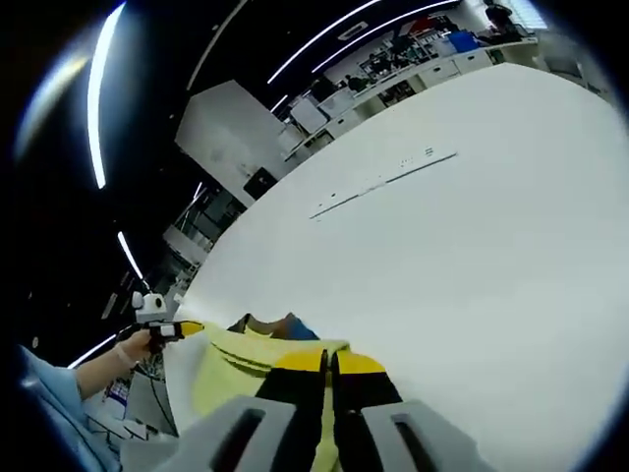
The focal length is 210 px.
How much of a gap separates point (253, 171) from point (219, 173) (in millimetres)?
691

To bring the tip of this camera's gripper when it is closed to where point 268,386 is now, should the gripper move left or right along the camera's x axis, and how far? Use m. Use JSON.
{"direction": "left", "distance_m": 0.035}

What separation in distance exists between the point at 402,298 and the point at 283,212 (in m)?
0.49

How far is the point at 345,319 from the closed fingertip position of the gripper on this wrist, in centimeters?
6.8

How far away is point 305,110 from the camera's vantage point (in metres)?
1.88

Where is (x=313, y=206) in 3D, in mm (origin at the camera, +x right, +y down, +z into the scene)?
(-28, -100, 452)

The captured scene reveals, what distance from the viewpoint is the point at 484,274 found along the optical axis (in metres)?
0.12

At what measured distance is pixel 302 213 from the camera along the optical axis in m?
0.46

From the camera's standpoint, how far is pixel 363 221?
0.912ft

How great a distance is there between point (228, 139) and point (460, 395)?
9.903 feet

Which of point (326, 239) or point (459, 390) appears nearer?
point (459, 390)

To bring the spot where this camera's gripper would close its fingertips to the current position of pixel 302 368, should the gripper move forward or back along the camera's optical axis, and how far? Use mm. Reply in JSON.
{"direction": "back", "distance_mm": 40}

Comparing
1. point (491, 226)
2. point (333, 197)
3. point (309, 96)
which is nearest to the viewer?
point (491, 226)

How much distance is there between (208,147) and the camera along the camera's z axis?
2422 mm

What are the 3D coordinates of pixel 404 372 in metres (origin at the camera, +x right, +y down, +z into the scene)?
(0.056, 0.086, 0.122)

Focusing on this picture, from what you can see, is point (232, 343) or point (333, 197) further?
point (333, 197)

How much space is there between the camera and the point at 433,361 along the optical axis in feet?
0.37

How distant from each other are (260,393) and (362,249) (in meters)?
0.20

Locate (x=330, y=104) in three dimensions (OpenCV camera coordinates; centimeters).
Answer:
(5.4, -153.9, 178.5)

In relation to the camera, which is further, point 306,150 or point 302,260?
point 306,150

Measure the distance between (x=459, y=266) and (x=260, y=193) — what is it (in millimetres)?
2777

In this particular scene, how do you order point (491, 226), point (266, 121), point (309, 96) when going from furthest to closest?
point (266, 121), point (309, 96), point (491, 226)

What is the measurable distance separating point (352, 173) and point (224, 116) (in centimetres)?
279.8

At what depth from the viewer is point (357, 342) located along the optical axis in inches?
6.60

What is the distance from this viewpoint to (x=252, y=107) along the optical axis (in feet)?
8.10

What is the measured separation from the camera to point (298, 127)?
2.16 meters

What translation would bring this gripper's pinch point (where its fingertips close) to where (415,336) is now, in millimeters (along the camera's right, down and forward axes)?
(55, 8, 7)
